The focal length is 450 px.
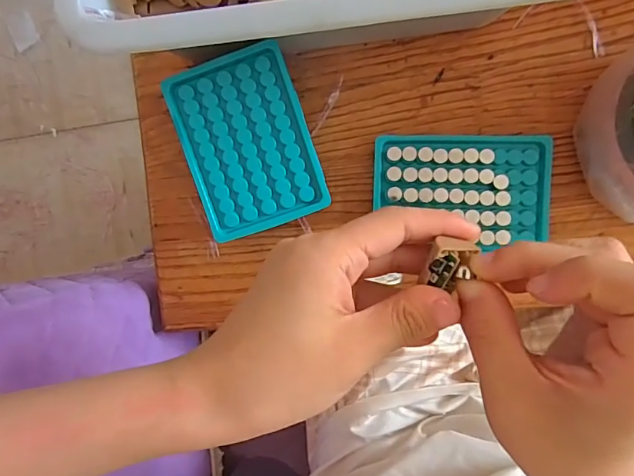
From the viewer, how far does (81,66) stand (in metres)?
0.913

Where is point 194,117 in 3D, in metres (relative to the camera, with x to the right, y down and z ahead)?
(-0.095, -0.093, 0.346)

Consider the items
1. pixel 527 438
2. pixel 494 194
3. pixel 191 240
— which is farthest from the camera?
pixel 191 240

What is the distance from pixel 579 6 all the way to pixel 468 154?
0.461 ft

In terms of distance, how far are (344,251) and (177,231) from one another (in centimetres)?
26.6

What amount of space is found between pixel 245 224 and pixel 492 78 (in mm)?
227

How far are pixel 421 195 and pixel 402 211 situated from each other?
0.617 feet

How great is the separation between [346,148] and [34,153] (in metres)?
0.855

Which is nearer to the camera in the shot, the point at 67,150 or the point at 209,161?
the point at 209,161

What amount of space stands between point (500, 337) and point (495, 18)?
28.5cm

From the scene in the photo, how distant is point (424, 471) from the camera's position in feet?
1.076

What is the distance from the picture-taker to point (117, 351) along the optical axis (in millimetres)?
362

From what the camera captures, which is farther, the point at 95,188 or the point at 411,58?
the point at 95,188

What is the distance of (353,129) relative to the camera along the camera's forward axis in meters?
0.379

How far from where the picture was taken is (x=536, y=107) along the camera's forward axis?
363 millimetres

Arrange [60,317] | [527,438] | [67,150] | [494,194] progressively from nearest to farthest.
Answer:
[527,438]
[60,317]
[494,194]
[67,150]

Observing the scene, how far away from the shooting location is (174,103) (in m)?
0.343

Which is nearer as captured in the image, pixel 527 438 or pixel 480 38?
pixel 527 438

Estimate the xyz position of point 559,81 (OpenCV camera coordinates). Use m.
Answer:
(0.188, -0.122, 0.359)

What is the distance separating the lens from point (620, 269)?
14.2 cm

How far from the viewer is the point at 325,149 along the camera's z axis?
38.3 cm

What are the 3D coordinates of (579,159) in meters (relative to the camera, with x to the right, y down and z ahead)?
(0.199, -0.060, 0.351)

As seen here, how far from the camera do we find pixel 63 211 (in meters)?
0.967
